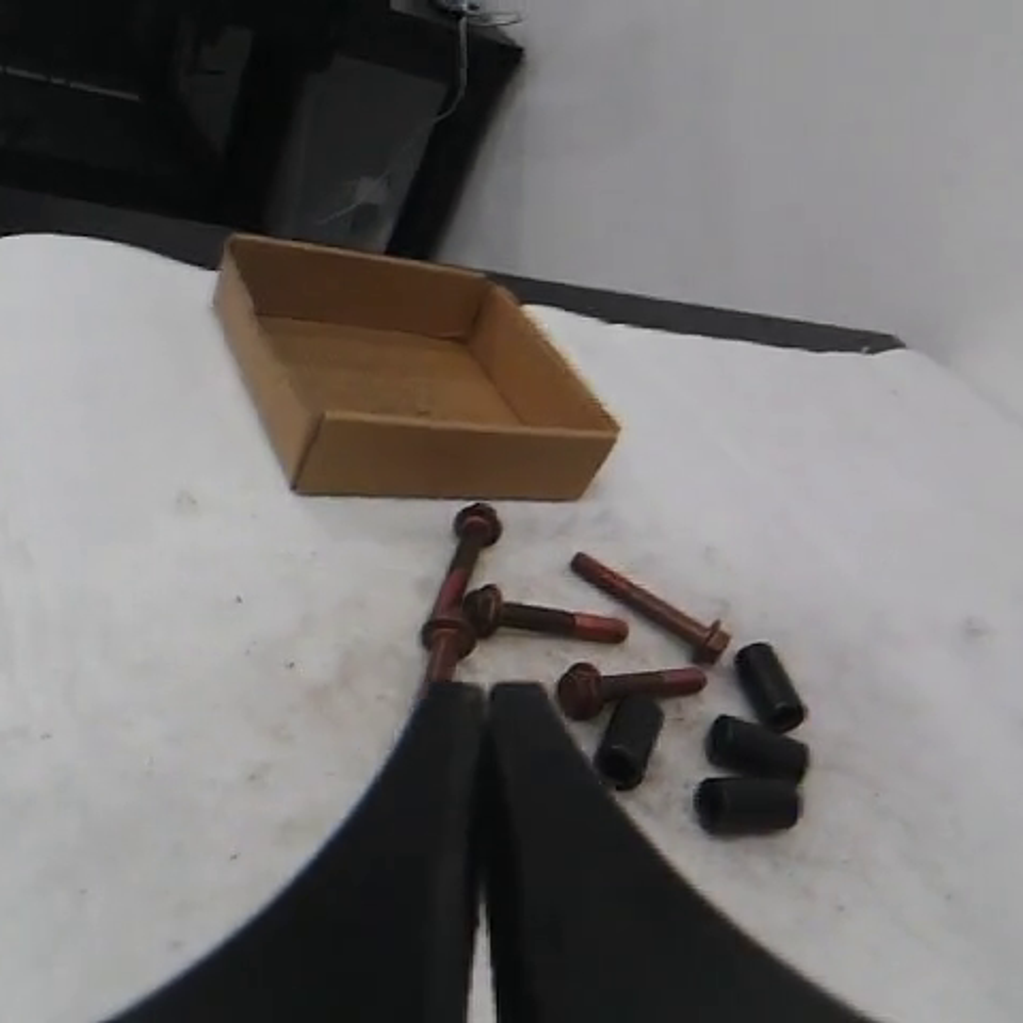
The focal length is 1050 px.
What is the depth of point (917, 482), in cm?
67.5
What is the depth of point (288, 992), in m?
0.063
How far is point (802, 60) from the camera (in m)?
1.037
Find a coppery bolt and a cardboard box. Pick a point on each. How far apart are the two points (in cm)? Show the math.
Coppery bolt: at (489, 608), depth: about 38.8 cm
Cardboard box: at (403, 378), depth: about 53.6 cm
Difference across the image: about 10.5 cm
Depth difference = 53.6 - 38.8 = 14.8 cm
Distance = sqrt(difference across the image^2 + depth difference^2) = sqrt(10.5^2 + 14.8^2) = 18.1 cm
